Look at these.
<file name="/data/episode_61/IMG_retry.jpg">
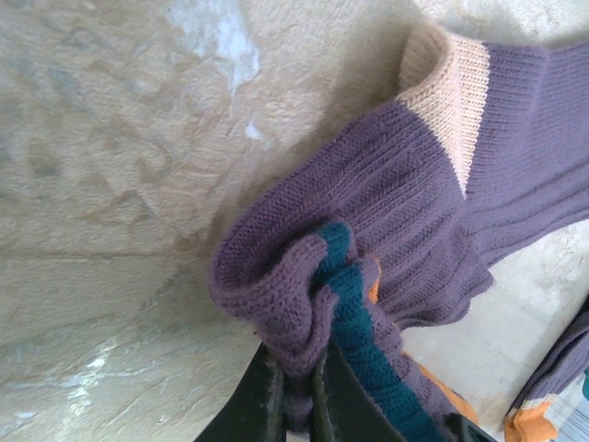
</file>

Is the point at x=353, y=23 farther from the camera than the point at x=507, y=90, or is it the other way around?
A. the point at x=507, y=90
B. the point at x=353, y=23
A.
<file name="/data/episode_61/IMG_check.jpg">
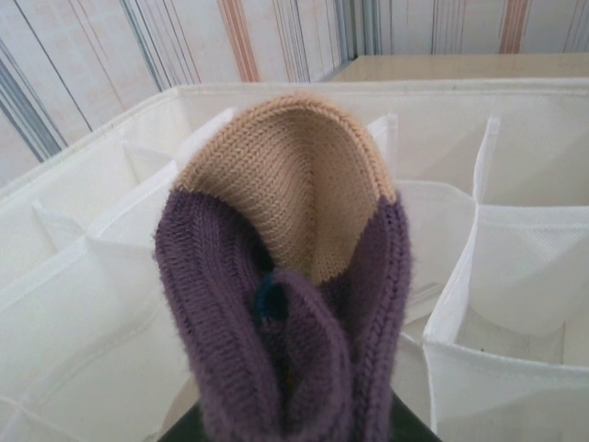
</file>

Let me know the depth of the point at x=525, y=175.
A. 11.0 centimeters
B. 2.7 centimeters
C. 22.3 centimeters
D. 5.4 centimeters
C.
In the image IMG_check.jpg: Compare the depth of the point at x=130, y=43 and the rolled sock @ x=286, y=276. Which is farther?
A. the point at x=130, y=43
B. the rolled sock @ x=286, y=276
A.
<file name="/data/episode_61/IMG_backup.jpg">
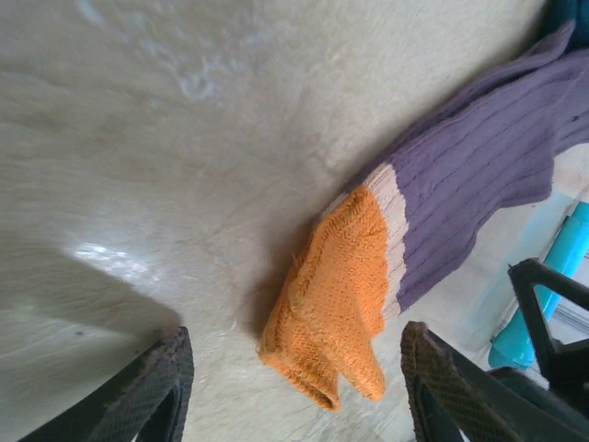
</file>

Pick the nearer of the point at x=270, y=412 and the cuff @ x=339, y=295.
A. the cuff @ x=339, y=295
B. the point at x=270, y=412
A.
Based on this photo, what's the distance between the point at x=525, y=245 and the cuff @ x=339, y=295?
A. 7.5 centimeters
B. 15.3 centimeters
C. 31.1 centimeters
C.
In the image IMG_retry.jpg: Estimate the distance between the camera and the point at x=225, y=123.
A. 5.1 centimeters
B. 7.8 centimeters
B.
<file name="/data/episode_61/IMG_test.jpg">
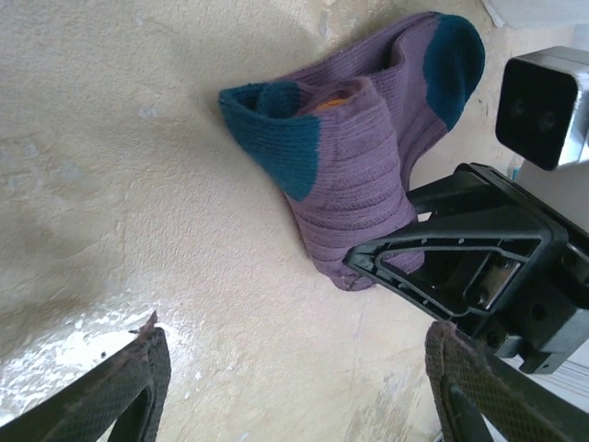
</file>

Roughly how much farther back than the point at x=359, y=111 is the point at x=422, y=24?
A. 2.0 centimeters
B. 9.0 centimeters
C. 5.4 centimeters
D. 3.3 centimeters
C.
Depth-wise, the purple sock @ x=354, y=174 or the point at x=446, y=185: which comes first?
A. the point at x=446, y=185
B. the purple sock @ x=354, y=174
B.
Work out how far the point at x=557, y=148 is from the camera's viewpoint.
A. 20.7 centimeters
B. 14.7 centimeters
B.
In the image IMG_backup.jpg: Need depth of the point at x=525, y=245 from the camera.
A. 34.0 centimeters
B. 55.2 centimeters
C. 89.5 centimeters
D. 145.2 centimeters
A.
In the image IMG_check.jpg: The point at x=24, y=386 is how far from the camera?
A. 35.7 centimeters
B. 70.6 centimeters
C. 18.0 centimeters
C.
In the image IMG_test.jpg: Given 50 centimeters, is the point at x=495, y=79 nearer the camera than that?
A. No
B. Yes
B.
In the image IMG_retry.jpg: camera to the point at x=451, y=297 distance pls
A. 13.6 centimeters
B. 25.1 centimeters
A.
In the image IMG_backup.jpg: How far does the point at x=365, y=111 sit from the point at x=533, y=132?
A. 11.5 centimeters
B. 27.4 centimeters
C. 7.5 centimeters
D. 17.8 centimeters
A.
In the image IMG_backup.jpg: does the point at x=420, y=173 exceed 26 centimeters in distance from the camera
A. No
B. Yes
A.
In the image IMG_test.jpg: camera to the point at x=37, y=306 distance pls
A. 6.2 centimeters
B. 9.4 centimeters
B.
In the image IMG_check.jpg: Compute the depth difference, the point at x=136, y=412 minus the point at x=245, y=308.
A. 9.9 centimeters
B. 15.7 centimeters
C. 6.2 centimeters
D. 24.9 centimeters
A.
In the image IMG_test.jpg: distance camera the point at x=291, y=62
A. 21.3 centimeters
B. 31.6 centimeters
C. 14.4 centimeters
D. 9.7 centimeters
C.
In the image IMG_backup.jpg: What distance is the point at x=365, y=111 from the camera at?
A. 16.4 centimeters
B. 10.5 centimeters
B.
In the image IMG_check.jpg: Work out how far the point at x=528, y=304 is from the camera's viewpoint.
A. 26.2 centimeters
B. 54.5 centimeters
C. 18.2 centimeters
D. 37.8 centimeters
C.
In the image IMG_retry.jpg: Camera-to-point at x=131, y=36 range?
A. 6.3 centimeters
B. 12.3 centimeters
A.
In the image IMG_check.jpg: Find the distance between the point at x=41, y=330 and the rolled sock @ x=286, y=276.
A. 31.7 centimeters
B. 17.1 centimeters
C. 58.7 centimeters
B.
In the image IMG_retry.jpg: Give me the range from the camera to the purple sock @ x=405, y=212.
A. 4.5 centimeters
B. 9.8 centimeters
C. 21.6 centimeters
B.
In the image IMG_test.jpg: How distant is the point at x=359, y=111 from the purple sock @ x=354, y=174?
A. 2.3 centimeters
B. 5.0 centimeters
A.
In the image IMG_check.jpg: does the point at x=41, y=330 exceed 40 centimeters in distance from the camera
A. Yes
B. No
B.
